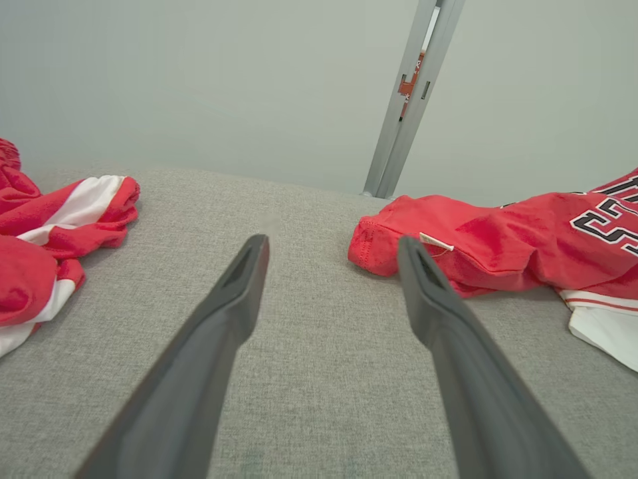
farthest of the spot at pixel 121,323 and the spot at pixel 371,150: the spot at pixel 371,150
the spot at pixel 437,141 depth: 695 mm
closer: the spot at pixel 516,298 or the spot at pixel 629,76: the spot at pixel 516,298
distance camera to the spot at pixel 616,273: 295 mm
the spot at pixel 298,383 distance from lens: 195 mm
